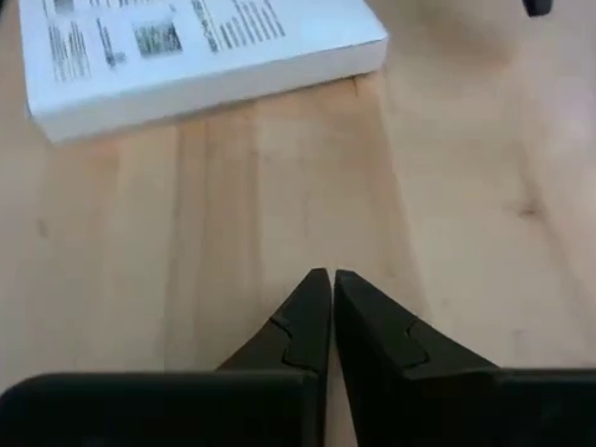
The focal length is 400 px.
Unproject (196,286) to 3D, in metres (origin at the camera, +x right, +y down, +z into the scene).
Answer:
(-0.028, 0.017, 0.110)

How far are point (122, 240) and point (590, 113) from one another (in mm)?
165

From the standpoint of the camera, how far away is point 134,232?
0.383ft

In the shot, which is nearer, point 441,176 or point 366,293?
point 366,293

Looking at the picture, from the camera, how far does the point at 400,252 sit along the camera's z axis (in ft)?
0.382

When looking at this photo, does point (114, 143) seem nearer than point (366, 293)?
No

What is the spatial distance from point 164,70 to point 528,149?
4.81 inches

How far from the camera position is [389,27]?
0.528ft

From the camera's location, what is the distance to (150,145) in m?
0.131

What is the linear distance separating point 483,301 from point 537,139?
0.065 metres

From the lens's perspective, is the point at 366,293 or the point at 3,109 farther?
the point at 3,109

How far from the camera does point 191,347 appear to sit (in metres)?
0.103

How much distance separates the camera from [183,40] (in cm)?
13.4

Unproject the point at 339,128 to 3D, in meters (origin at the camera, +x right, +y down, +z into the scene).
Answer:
(0.014, -0.032, 0.136)

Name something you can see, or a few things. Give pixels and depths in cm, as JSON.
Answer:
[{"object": "box", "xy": [185, 56], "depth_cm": 13.0}]

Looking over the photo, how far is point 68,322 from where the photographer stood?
4.15 inches

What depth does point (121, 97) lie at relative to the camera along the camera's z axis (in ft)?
0.404

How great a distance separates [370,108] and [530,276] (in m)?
0.073
